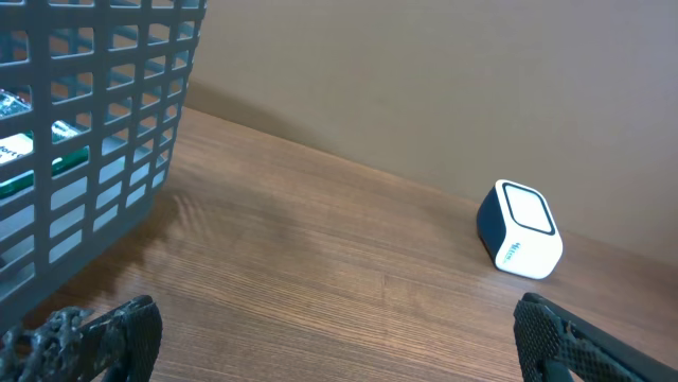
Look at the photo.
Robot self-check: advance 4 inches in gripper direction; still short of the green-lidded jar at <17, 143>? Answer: Yes
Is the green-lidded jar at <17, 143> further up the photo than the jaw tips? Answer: Yes.
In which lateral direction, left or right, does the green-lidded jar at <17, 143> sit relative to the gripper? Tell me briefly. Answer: Hmm, left.
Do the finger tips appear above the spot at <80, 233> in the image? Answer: No.
